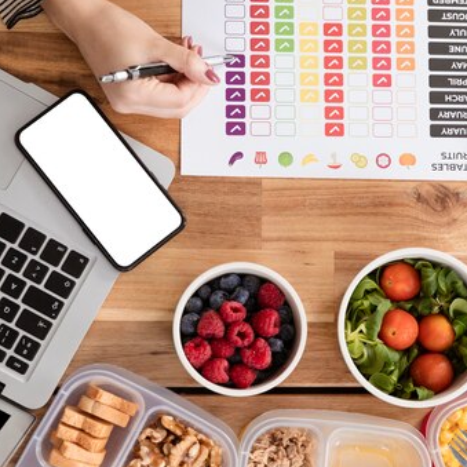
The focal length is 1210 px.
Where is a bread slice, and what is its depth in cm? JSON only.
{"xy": [79, 438], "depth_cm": 98.0}
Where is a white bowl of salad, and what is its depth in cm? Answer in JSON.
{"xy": [416, 327], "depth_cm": 102.7}
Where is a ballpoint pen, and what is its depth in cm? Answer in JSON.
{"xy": [156, 69], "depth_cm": 100.1}
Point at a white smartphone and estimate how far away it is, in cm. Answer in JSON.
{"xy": [99, 179], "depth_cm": 100.8}
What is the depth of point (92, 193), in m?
1.005
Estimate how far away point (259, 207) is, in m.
1.039
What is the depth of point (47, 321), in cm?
99.3
